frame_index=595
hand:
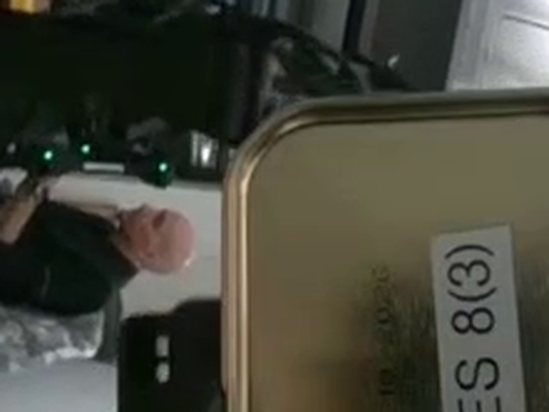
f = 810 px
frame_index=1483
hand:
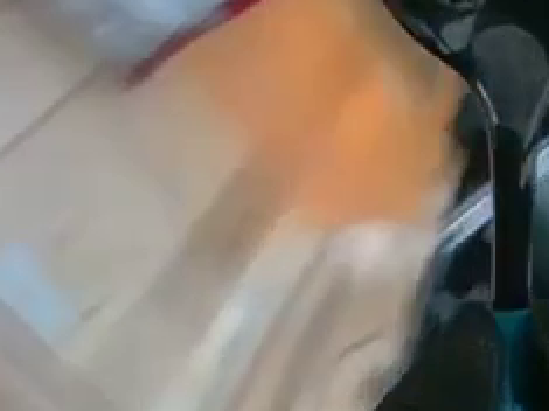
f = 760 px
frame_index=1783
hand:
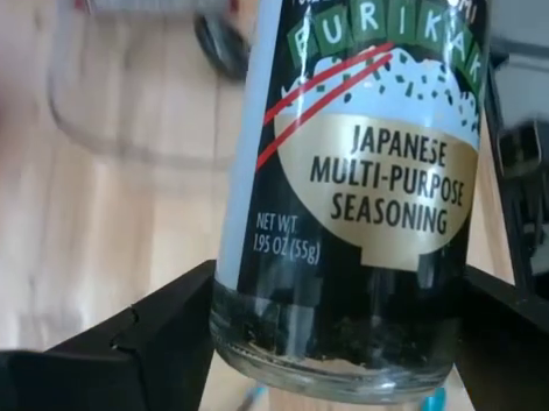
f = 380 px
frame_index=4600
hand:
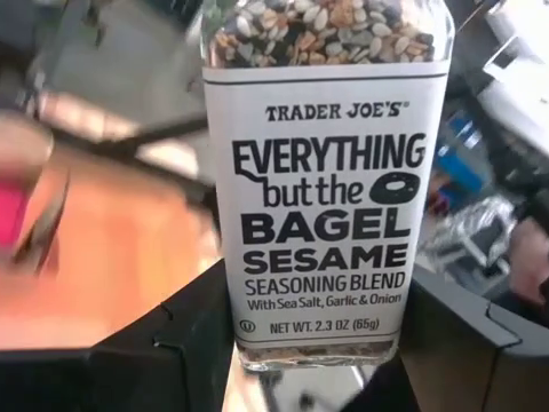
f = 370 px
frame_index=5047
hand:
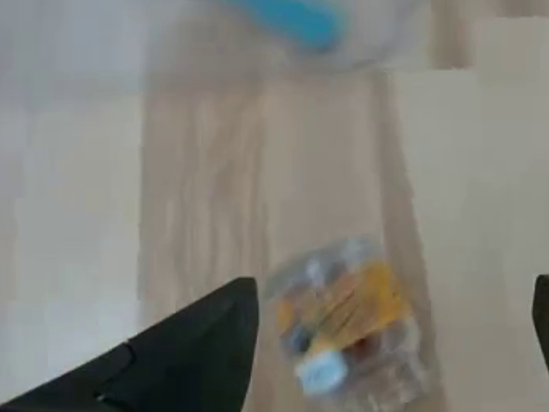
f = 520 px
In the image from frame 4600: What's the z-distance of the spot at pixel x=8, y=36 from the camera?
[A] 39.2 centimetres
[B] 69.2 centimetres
A
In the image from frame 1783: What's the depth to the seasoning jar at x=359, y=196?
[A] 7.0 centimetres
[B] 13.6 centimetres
A
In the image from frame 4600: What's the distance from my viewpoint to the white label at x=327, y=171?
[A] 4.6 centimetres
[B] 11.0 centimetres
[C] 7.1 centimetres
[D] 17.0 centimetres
C
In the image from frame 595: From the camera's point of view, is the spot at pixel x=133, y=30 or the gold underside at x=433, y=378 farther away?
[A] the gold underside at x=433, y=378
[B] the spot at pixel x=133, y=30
B
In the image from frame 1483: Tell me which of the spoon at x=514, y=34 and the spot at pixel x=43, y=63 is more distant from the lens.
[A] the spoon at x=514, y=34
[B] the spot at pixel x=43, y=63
B
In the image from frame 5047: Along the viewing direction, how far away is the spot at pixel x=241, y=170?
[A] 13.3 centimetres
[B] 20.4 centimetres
B
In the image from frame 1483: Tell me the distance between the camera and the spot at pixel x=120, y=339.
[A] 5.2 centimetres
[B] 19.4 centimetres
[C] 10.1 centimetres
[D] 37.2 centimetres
D
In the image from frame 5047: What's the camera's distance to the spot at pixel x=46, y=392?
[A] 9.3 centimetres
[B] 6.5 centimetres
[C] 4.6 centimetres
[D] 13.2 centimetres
B
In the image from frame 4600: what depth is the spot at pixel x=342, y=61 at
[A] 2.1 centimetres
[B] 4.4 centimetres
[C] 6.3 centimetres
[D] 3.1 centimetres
C
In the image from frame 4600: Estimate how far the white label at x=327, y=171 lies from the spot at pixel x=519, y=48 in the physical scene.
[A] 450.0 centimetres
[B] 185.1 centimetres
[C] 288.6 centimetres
A
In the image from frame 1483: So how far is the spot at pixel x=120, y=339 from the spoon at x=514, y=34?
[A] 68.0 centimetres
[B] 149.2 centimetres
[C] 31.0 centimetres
C
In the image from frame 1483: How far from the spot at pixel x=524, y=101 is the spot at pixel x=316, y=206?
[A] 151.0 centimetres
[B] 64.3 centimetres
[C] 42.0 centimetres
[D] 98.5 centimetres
C
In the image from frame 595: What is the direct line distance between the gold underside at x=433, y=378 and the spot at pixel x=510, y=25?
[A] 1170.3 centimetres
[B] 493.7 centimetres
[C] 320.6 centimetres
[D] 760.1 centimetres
B
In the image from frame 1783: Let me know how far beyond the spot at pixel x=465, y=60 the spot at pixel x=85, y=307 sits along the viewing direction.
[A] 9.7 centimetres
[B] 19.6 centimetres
B
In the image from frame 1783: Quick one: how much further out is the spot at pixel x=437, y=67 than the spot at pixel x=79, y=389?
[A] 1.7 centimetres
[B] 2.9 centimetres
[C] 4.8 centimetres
B
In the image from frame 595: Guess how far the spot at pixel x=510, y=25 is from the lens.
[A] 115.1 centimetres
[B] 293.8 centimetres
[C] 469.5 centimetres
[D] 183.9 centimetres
C
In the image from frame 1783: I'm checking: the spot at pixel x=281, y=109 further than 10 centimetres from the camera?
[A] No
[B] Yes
A
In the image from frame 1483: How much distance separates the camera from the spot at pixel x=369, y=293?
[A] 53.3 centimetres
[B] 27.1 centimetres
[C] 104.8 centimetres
A
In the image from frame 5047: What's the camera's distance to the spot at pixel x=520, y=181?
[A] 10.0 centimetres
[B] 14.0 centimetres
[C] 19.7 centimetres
C
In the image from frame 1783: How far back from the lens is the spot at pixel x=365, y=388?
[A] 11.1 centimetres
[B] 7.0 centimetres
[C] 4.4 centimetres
B
